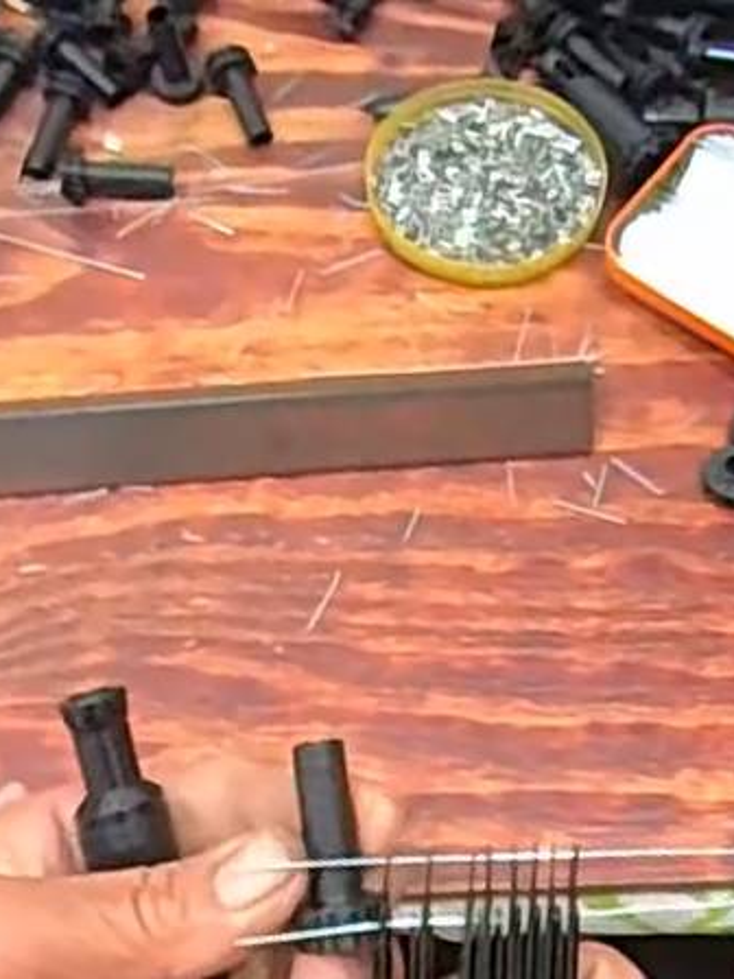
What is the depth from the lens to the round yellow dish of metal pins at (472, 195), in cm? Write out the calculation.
Edges: (364, 181), (609, 181)
Actual size across the view ≈ 8.8 cm
Size in the image = 609 - 364 = 245 px
Focal length ≈ 1350 px
Distance = focal length * actual size / size in the image = 1350 * 8.8 / 245 = 48.5 cm
